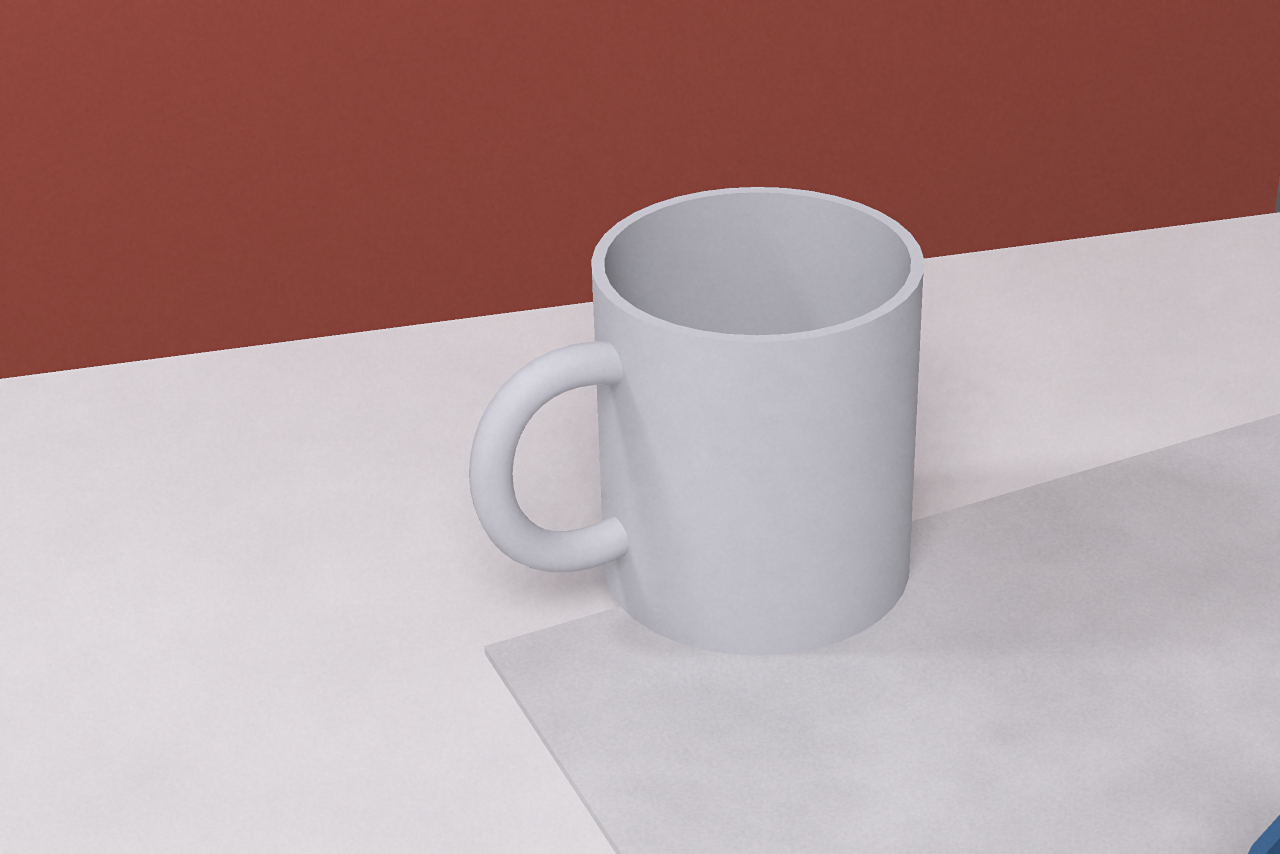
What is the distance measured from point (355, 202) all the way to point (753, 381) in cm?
43.3

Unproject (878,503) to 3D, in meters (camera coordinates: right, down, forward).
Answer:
(0.056, 0.018, 0.523)

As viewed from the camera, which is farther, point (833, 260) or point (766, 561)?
point (833, 260)

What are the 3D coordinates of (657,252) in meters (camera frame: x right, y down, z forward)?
(0.004, -0.043, 0.548)

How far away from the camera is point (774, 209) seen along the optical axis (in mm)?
551

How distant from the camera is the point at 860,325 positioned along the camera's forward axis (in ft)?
1.614

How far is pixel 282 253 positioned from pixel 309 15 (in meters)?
0.101

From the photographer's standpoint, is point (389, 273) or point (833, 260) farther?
point (389, 273)

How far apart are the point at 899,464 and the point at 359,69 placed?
0.409 meters

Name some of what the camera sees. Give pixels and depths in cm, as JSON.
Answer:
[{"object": "mug", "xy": [736, 428], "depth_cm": 49.9}]

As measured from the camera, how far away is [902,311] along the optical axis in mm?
501

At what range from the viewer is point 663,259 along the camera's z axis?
1.807ft

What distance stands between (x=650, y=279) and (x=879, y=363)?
7.4cm

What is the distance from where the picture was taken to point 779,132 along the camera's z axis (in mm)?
921

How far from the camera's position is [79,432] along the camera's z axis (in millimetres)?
630

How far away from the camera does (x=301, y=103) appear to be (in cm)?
86.8

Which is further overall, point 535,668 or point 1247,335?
point 1247,335

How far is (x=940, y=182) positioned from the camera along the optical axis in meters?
0.950
